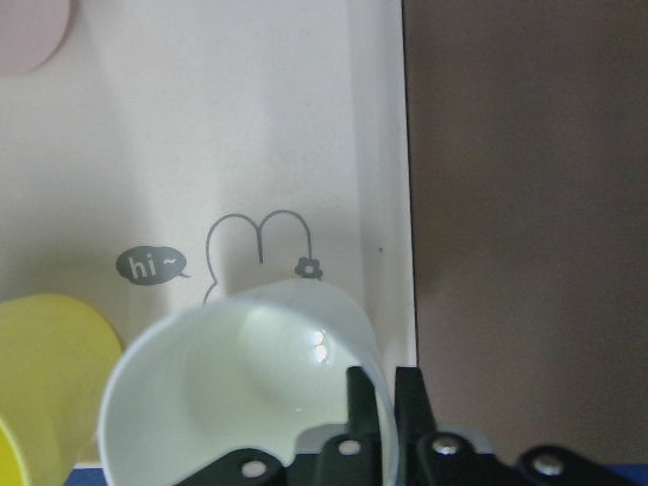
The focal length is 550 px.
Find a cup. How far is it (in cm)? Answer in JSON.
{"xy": [241, 372], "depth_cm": 21.2}
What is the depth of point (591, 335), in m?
0.222
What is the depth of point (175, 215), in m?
0.218
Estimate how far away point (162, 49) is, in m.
0.208
